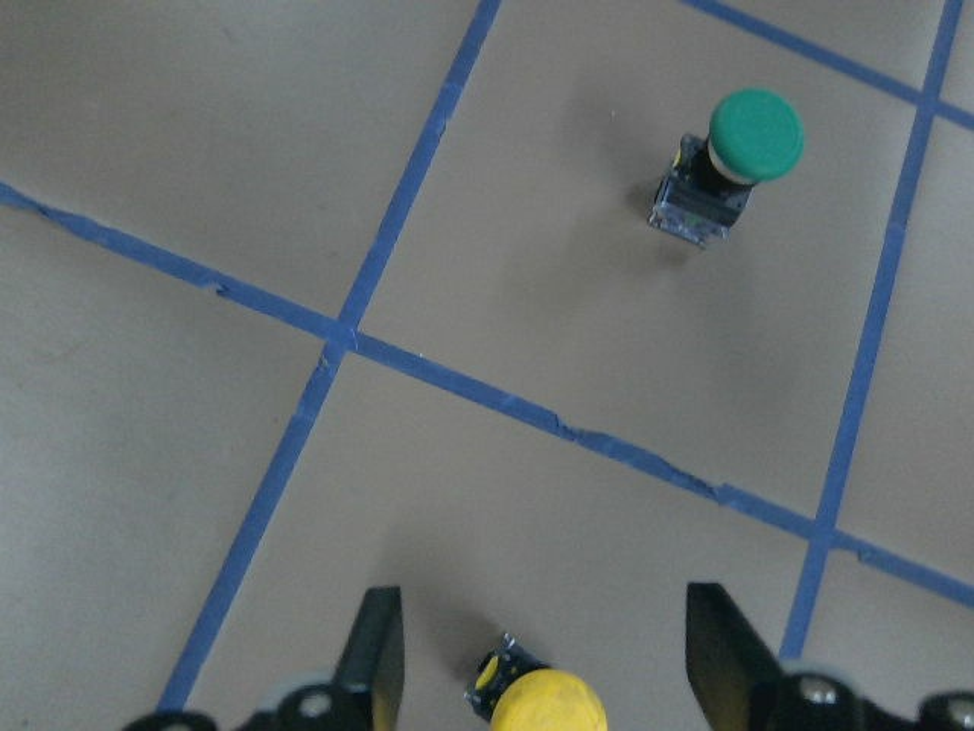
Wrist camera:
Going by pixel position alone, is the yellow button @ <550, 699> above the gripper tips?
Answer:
No.
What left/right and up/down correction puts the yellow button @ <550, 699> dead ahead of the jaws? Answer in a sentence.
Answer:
Depth aside, aligning with the yellow button @ <550, 699> needs a move of 0.9 centimeters to the right and 6.6 centimeters down.
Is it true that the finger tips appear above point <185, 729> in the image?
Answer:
Yes.
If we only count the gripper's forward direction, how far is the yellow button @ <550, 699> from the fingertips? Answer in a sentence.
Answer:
Along the tool axis, the yellow button @ <550, 699> sits beyond the tool tip by 7.6 centimeters.
